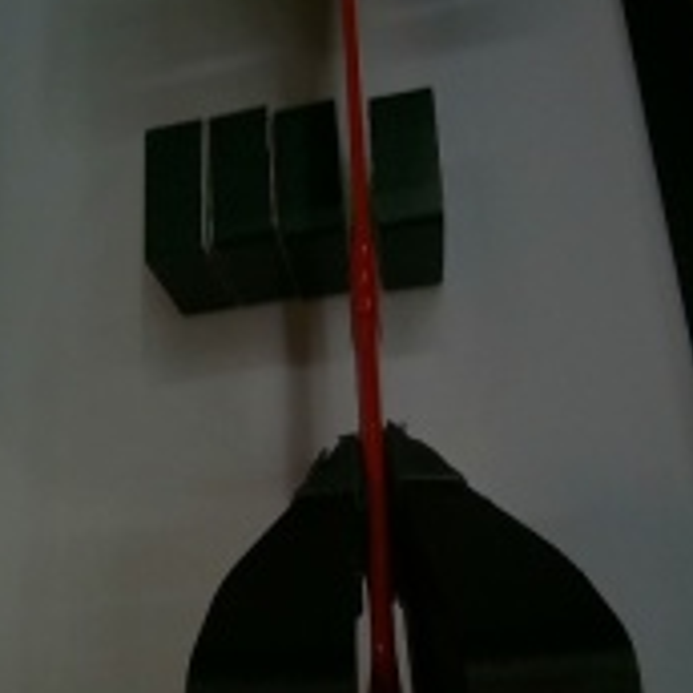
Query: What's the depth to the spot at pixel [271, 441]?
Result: 231 millimeters
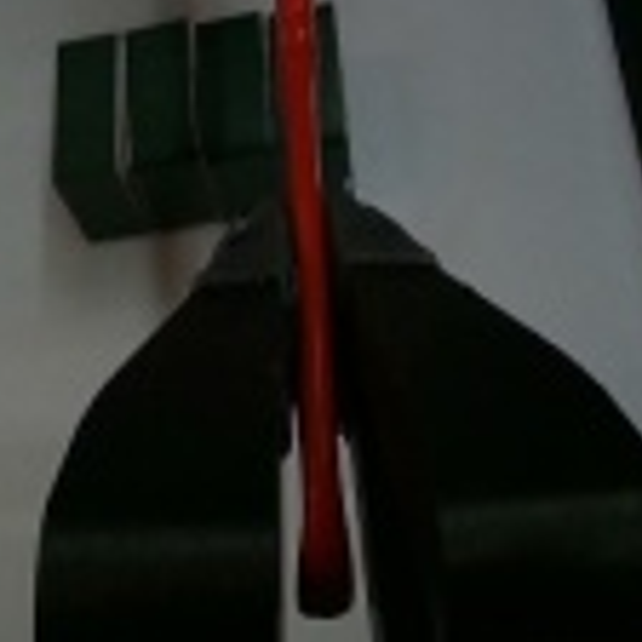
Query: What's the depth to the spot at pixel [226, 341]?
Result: 98 millimeters
